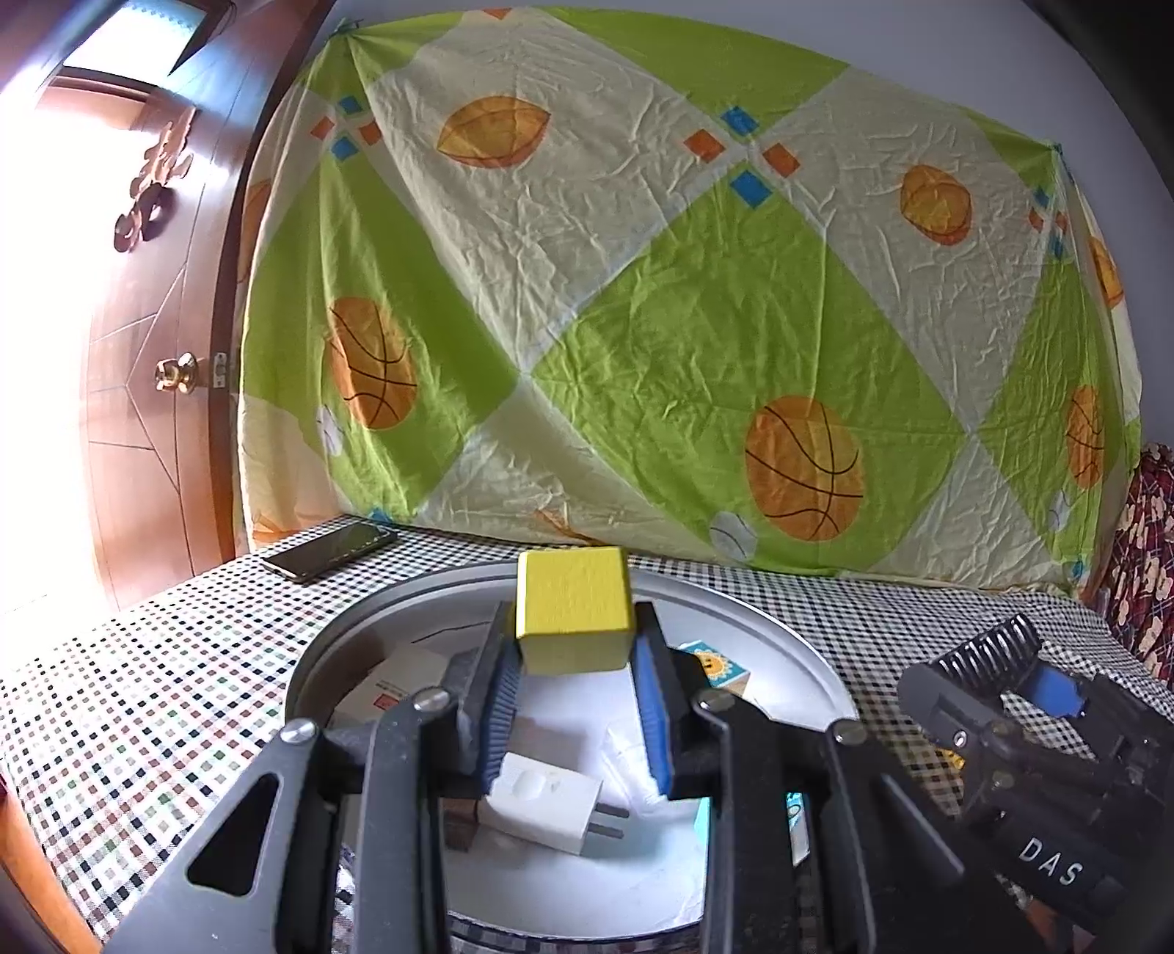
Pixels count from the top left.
Prompt: If you covered the half of the photo that does show the part of the round metal tray at <770, 623>, which half would stay visible, left or right?
Response: left

Prompt: If you cut the photo in half but wanted to keep the part of the round metal tray at <770, 623>, which half would you throw away, left or right?
Response: left

